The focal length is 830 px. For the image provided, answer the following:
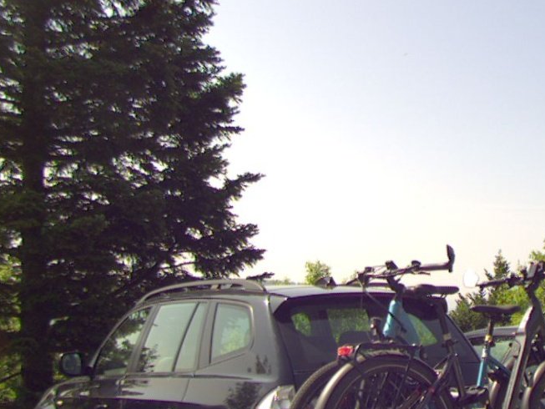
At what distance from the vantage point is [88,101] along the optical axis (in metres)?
11.4

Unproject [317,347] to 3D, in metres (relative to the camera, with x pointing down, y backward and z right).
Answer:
(0.66, -3.94, 0.22)

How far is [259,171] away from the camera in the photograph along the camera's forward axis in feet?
41.2

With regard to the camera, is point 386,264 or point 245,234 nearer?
point 386,264

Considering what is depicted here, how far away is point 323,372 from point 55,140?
30.2ft

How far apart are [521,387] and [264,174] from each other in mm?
8739

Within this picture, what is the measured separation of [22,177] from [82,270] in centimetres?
200

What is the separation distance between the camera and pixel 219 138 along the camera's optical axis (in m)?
12.5

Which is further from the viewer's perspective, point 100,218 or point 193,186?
point 193,186

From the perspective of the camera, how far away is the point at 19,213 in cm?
1021

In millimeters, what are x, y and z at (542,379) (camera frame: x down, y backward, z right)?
(789, -3739, 1270)

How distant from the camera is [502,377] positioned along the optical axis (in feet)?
12.9

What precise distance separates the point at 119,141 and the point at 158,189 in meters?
0.82

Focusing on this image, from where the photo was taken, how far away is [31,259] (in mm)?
10219

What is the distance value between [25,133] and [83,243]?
1.75 metres

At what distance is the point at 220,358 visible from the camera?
14.6 ft

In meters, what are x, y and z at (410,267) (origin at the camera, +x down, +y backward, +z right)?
(0.26, -3.59, 0.61)

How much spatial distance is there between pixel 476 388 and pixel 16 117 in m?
9.01

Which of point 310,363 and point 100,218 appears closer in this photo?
point 310,363

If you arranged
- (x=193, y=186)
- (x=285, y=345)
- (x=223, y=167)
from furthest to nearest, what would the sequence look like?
1. (x=223, y=167)
2. (x=193, y=186)
3. (x=285, y=345)

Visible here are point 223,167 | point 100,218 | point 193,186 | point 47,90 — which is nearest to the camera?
point 100,218

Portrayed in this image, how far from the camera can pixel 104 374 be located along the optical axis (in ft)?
19.3

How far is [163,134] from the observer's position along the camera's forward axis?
13826 millimetres
